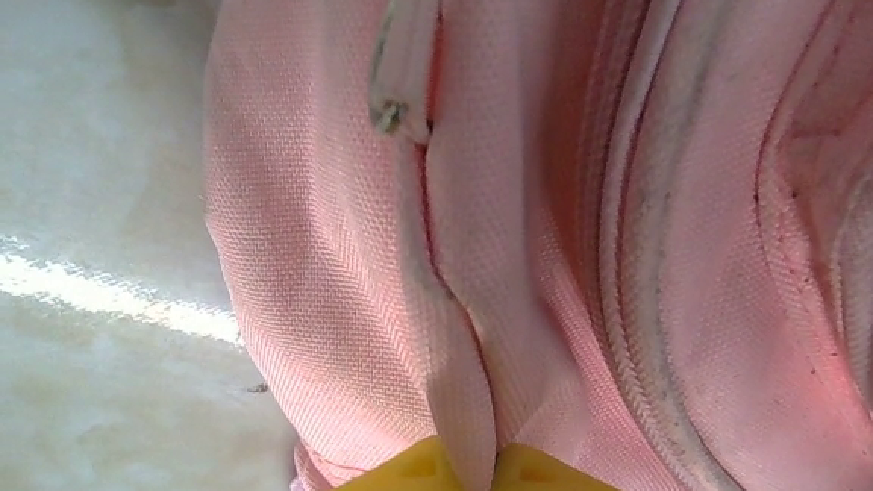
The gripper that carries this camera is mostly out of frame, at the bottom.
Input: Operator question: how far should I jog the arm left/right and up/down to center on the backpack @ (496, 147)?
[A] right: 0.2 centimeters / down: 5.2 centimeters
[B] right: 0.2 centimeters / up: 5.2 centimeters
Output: B
